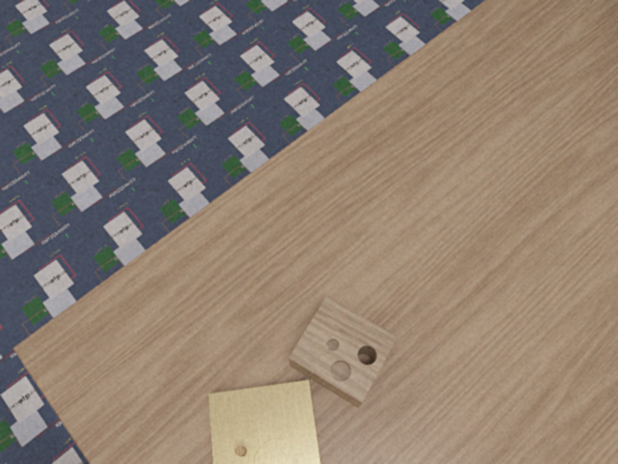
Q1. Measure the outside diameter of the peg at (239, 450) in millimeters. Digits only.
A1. 11

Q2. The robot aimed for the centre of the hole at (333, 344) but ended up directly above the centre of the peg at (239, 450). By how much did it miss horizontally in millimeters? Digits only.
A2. 152

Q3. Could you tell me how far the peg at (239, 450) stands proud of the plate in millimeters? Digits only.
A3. 25

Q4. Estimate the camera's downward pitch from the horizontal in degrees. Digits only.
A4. 67

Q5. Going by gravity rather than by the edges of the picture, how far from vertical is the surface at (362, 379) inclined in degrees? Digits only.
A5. 90

